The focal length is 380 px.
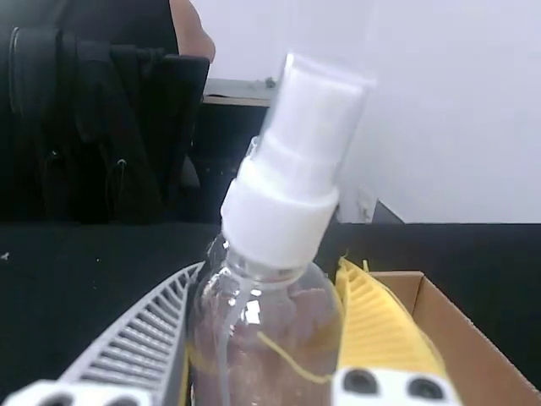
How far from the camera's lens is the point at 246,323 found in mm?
94

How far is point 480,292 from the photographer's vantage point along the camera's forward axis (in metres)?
0.374

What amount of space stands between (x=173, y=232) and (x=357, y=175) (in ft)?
4.201

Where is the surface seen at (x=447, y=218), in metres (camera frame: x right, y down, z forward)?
(0.517, 0.055, 1.076)

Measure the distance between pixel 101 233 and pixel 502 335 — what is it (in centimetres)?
39.3

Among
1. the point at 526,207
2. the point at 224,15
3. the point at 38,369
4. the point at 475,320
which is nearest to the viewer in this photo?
the point at 38,369

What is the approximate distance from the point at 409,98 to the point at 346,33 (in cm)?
54.5

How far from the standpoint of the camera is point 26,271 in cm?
34.6

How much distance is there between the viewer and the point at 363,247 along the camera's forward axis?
437 mm

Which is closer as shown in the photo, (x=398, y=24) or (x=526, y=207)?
(x=526, y=207)

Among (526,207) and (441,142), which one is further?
(441,142)

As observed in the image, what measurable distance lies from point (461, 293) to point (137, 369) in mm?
365

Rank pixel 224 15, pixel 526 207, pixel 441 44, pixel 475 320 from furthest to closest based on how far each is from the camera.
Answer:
pixel 224 15 > pixel 441 44 > pixel 526 207 > pixel 475 320

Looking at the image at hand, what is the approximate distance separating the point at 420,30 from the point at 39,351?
1291 millimetres

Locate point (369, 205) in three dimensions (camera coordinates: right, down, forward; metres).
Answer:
(0.425, 0.028, 1.512)

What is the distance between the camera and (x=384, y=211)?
1413mm

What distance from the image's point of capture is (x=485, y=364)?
0.697 feet

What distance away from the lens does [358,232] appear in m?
0.472

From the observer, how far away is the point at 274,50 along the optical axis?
5.664 ft

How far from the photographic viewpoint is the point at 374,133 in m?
1.470

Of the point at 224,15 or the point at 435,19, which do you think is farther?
the point at 224,15

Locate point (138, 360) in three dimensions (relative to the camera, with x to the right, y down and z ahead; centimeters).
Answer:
(-2.7, 3.6, 8.5)

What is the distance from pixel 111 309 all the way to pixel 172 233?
0.436ft
